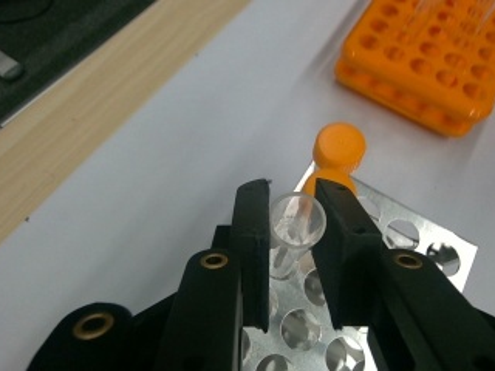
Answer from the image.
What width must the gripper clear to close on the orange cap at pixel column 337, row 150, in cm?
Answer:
2.0cm
